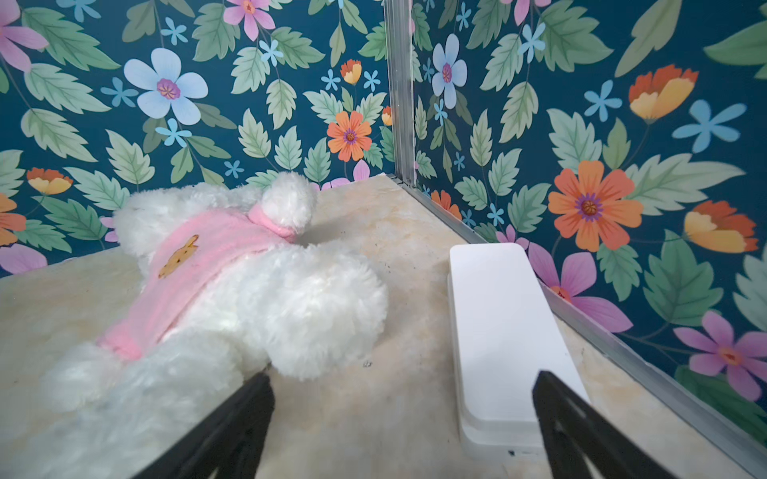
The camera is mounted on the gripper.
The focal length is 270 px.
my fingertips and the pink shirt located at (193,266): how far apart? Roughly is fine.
Roughly 6 in
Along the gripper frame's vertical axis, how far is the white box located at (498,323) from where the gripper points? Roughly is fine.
2 in down
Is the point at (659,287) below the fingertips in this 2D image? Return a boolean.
False
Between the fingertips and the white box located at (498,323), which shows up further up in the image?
The white box located at (498,323)
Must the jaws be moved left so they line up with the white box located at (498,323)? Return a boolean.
False
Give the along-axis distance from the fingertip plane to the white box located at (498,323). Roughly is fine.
Roughly 3 in
